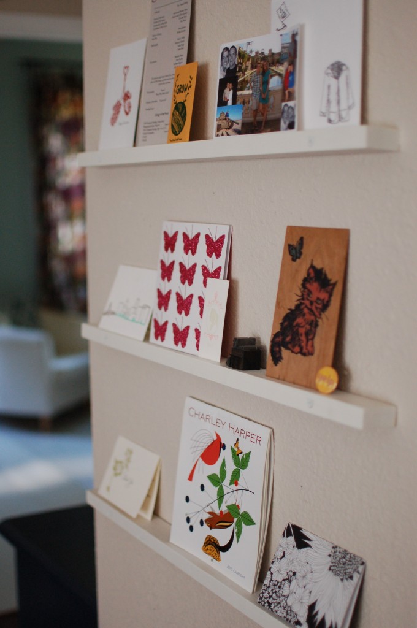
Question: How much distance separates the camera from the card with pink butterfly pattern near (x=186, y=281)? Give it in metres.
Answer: 1.26 metres

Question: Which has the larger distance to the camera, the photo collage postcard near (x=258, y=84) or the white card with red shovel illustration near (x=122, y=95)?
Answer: the white card with red shovel illustration

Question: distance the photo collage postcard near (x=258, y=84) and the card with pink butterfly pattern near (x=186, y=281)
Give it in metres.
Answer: 0.27 metres

